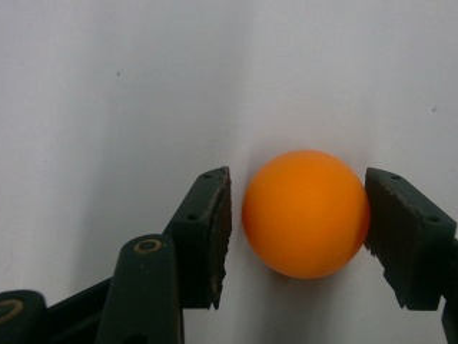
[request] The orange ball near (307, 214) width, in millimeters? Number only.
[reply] 34
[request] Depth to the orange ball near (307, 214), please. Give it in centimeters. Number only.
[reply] 7.5
